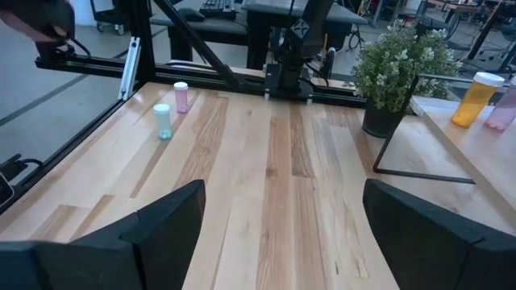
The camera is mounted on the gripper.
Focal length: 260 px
State the position of the small orange bottle relative to the fingertips of the gripper as x, y, z values in centimeters, with the camera axes being x right, y forward, z up.
(24.0, 17.6, 9.0)
